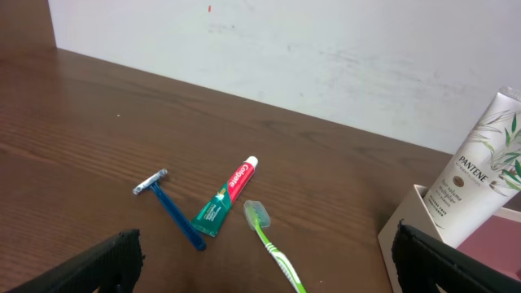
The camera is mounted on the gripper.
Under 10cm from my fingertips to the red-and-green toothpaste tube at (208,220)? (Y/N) N
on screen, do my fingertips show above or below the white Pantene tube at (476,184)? below
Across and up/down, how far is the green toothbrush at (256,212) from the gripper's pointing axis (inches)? 0.3in left and 5.4in down
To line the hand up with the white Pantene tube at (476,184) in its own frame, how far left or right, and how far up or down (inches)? 7.2in right and 2.2in down
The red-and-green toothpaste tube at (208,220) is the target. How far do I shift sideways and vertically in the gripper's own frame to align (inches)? 2.3in left and 5.1in down
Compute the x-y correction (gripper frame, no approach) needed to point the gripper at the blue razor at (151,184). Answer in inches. 5.3in left and 4.3in down
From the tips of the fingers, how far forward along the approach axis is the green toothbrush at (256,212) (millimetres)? around 179mm
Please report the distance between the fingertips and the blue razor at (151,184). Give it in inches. around 10.3in
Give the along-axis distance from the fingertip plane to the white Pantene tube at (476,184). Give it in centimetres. around 11.6cm
